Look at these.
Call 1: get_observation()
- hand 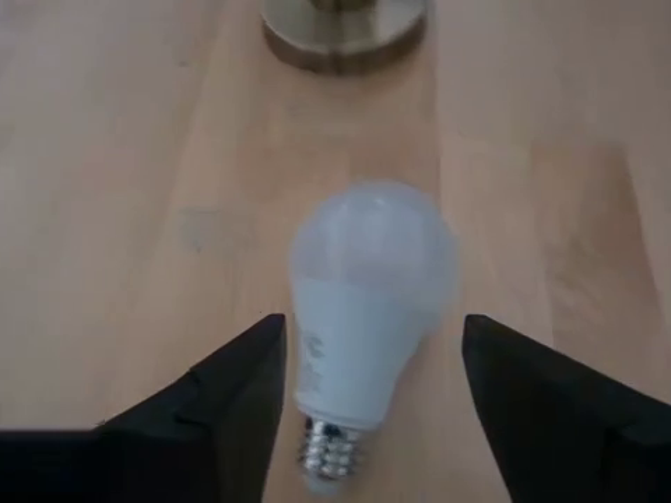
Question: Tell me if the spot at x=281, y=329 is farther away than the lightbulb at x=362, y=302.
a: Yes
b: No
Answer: b: No

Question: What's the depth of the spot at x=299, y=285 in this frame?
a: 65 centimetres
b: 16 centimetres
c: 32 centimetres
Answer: b: 16 centimetres

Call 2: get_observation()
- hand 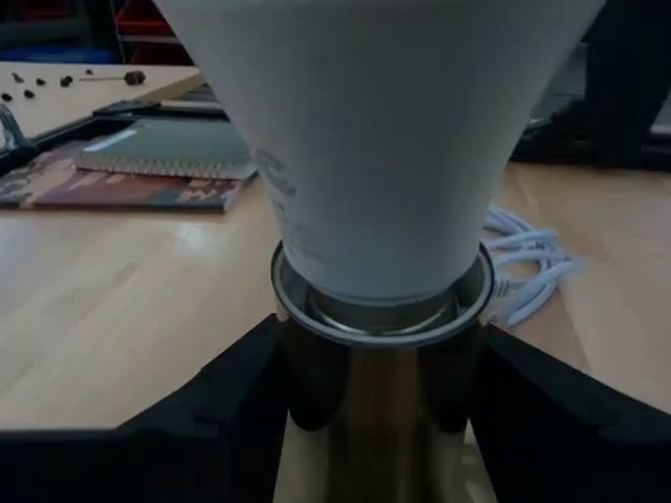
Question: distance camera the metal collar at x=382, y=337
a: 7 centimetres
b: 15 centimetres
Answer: a: 7 centimetres

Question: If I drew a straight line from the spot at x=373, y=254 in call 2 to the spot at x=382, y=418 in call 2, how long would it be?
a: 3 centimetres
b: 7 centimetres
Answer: a: 3 centimetres

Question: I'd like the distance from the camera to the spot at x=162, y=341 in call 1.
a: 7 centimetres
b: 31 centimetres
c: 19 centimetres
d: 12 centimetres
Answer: c: 19 centimetres

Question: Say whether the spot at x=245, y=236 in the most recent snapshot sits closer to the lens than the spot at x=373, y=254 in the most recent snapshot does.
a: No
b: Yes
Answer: a: No

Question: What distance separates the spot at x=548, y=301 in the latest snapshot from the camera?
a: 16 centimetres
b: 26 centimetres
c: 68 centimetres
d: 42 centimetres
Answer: b: 26 centimetres

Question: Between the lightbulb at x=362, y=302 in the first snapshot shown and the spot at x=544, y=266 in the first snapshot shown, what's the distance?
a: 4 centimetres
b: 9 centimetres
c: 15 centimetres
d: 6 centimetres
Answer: b: 9 centimetres

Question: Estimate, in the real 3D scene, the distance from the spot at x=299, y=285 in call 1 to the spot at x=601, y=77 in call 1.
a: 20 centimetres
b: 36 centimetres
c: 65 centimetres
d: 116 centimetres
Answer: a: 20 centimetres

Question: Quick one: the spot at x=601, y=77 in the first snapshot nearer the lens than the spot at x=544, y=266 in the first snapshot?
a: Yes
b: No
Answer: b: No

